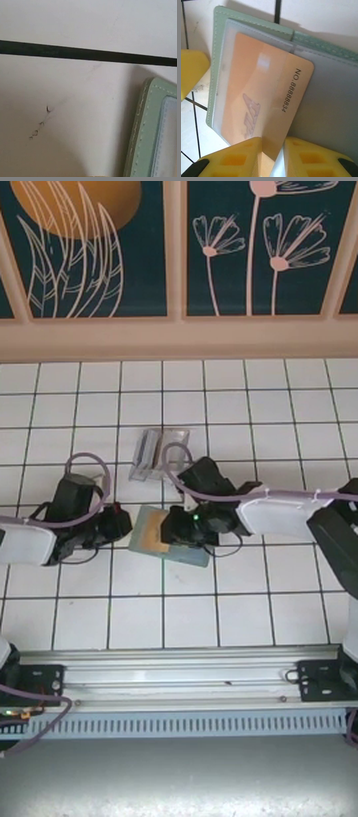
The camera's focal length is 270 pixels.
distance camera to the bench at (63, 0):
9 cm
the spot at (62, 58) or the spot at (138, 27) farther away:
The spot at (138, 27)
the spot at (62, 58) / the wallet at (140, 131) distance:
4 cm
